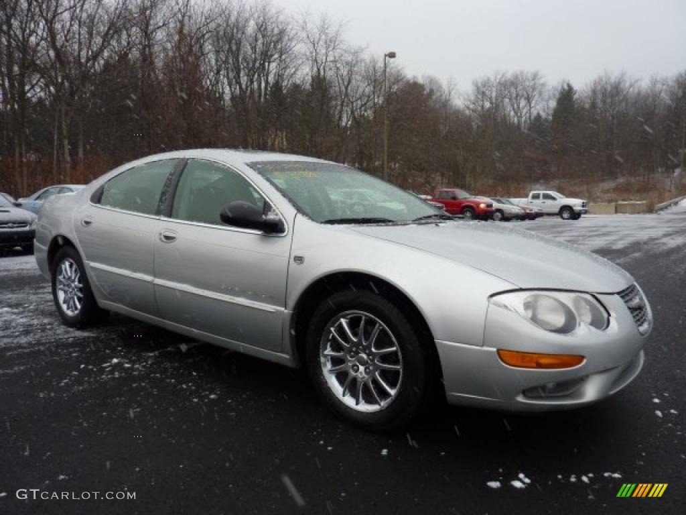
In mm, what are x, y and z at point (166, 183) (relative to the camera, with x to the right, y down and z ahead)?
(-1209, -507, 3703)

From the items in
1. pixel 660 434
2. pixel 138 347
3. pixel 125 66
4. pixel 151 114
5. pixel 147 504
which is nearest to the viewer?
pixel 147 504

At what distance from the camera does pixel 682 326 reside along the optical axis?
4.63 m

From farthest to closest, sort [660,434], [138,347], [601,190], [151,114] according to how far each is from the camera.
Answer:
[601,190] > [151,114] > [138,347] > [660,434]

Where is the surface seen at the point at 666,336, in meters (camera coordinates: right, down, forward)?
(2.56, 0.63, 4.29)

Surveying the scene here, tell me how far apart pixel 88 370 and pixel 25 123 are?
2575 centimetres

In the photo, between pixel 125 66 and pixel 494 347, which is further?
pixel 125 66

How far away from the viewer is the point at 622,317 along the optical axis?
2432 mm

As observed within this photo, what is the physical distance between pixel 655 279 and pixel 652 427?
5.04 m

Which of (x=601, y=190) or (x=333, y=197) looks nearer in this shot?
(x=333, y=197)

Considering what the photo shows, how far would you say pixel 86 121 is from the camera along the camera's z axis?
94.0 ft

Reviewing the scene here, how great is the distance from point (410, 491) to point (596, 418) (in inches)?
48.6

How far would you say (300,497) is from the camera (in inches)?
82.0

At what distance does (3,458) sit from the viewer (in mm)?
2363

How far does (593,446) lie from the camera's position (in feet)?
8.11

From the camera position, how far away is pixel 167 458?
2371mm

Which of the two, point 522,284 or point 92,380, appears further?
point 92,380

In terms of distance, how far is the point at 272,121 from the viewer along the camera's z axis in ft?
123

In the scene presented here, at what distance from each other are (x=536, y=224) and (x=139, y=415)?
21671 mm

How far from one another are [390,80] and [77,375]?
39.8 meters

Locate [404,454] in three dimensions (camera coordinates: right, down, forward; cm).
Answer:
(28, 88, 240)

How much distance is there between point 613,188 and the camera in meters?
58.2

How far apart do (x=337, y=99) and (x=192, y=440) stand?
1563 inches
